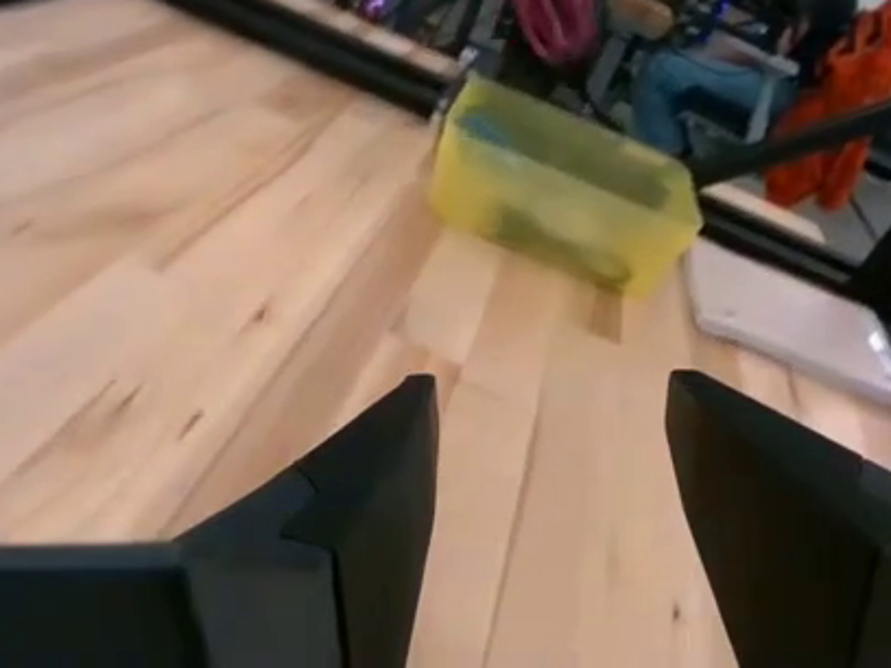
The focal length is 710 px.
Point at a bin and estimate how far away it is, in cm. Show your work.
Location: (566, 195)
Edge pixels: (439, 140), (692, 243)
Size in the image = √((692 − 439)² + (243 − 140)²) = 273 px
True size ≈ 18.3 cm
Depth = focal length × true size ÷ size in the image = 710 × 18.3 ÷ 273 = 47.6 cm
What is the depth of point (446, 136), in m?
0.470
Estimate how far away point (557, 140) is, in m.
0.565
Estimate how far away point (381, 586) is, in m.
0.071
